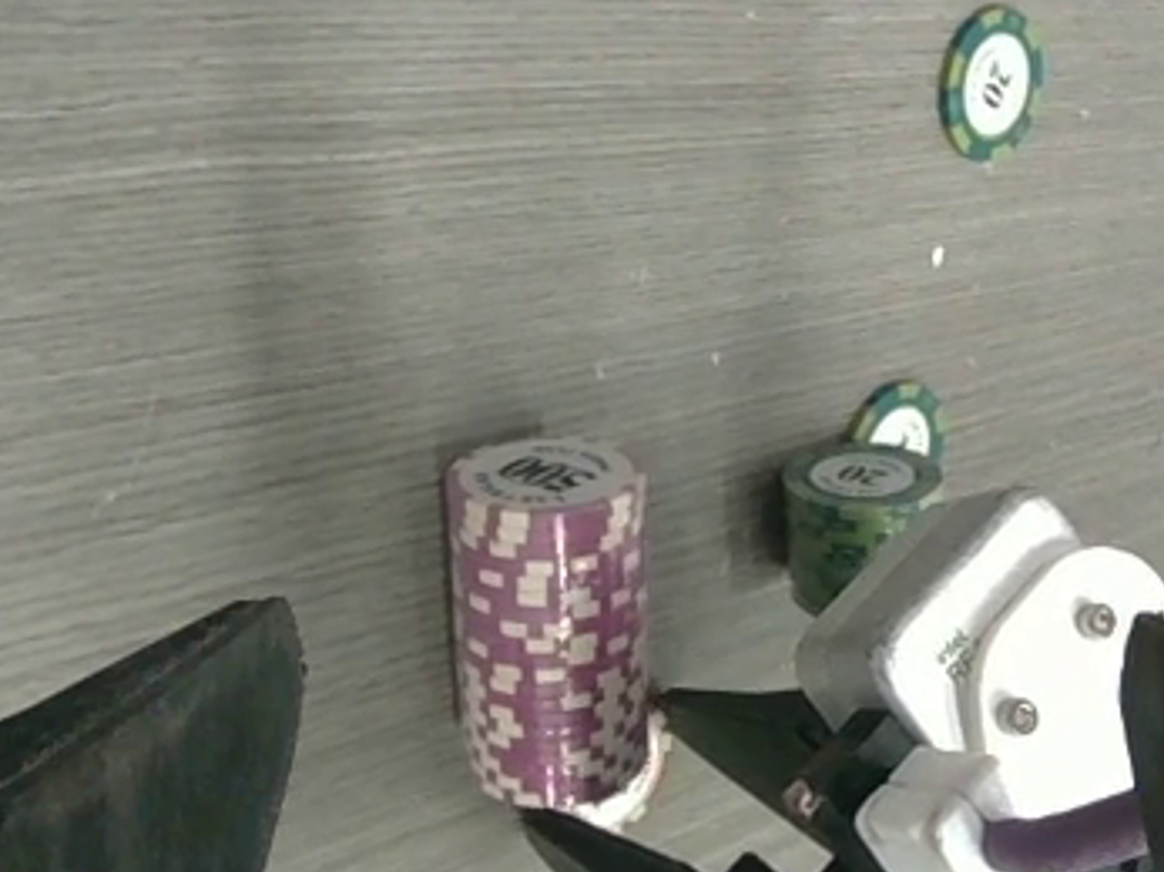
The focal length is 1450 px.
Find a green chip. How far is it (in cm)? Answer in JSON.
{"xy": [994, 78], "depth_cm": 38.2}
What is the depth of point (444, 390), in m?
0.295
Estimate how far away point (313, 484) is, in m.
0.280
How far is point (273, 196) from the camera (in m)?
0.258
